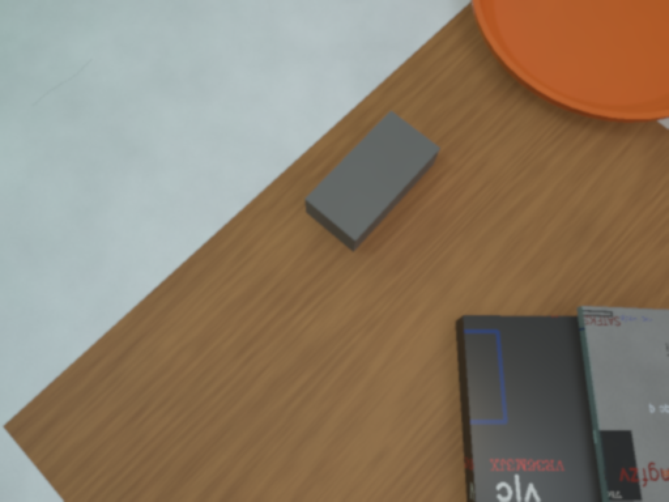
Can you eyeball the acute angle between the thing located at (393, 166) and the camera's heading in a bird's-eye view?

around 38°

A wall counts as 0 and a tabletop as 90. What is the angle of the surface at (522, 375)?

around 90°

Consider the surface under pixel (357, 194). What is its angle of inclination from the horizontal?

around 0°

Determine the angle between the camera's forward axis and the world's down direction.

around 17°

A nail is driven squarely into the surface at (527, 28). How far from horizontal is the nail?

around 90°

